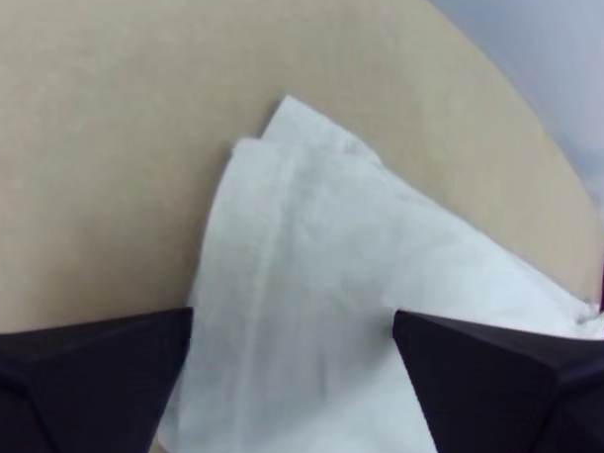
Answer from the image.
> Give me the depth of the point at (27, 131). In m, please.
0.09
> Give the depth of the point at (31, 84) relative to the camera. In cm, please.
9
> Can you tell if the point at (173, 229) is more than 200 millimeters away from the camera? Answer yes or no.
no
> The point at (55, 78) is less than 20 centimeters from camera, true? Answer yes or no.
yes
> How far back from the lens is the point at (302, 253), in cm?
14
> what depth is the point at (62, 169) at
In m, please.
0.10
